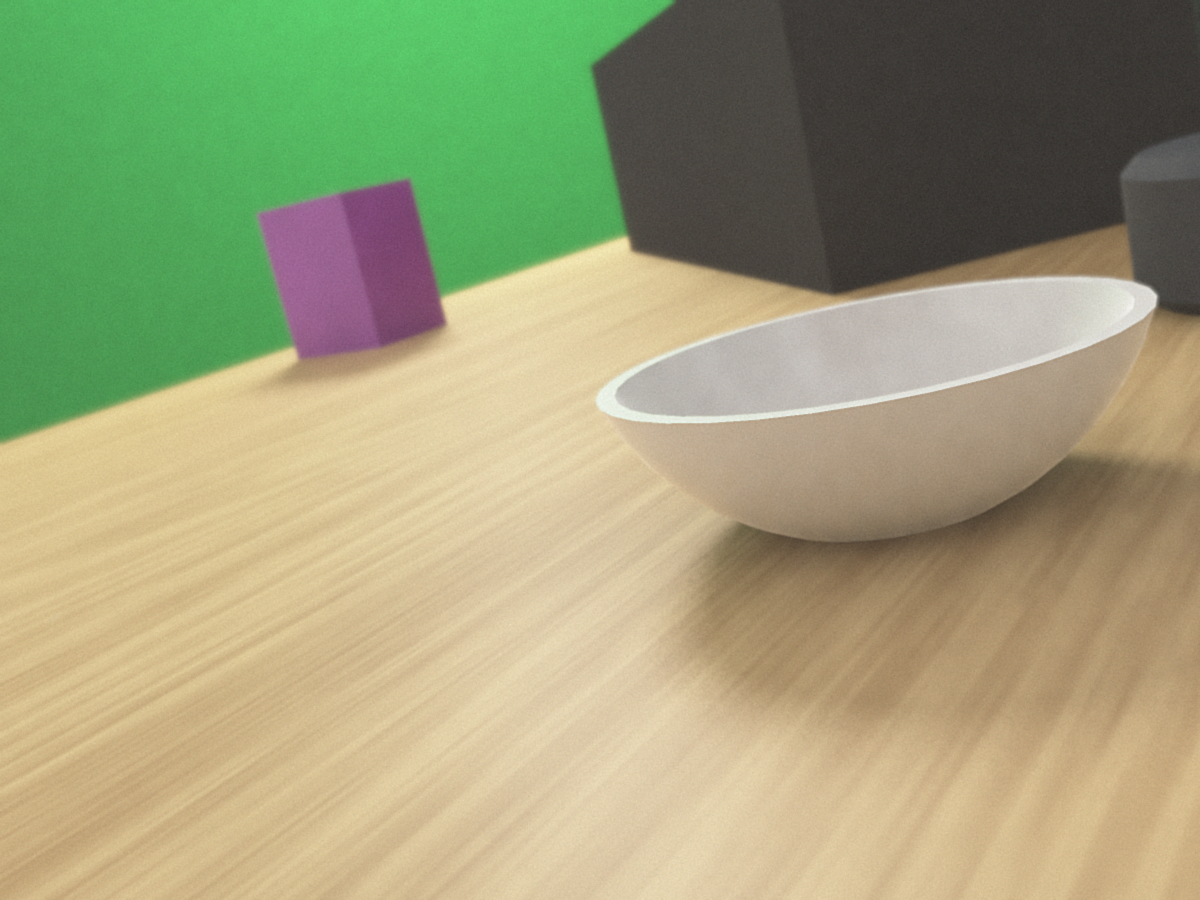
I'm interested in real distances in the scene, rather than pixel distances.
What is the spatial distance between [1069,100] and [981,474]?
1.002ft

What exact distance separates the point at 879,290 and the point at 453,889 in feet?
1.08

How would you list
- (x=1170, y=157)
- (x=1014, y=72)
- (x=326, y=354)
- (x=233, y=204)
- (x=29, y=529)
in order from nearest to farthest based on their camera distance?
1. (x=1170, y=157)
2. (x=29, y=529)
3. (x=1014, y=72)
4. (x=326, y=354)
5. (x=233, y=204)

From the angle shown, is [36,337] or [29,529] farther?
[36,337]

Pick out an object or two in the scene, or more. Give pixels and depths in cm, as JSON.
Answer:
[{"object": "bowl", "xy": [891, 438], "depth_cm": 15.6}]

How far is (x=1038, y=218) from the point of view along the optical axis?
1.404 ft

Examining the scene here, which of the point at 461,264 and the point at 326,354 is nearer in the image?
the point at 326,354

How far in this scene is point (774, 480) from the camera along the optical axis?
16.6cm

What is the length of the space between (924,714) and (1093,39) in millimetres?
360

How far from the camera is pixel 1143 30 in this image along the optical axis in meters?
0.42

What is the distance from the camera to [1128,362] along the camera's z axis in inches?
6.61

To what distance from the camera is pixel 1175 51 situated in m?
0.42

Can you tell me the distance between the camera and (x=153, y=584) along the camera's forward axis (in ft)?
0.82

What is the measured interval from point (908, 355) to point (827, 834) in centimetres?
13.1

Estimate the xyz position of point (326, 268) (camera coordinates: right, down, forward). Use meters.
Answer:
(-0.130, -0.086, 0.589)

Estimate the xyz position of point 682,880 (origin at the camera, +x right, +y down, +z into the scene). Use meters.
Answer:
(0.007, 0.038, 0.109)

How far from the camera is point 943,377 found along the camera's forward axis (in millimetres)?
221

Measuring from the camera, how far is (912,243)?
423 mm
